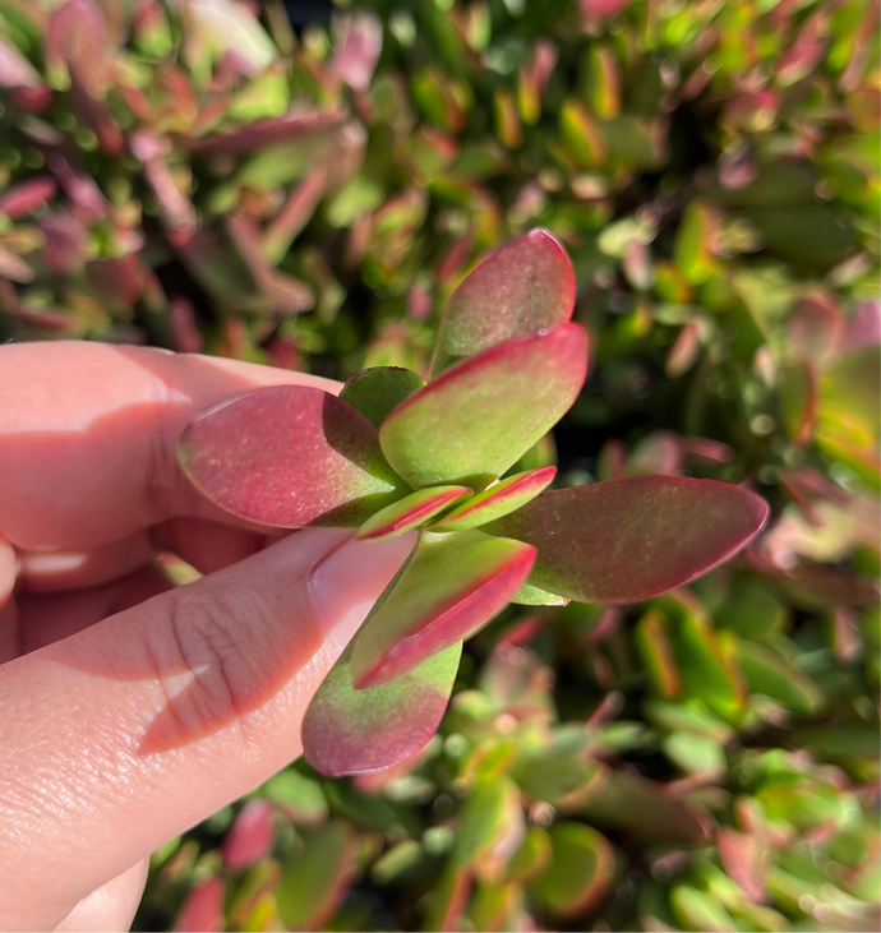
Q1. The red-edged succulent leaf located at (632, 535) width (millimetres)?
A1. 12 millimeters

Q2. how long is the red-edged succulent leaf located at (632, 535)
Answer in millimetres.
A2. 28 millimeters

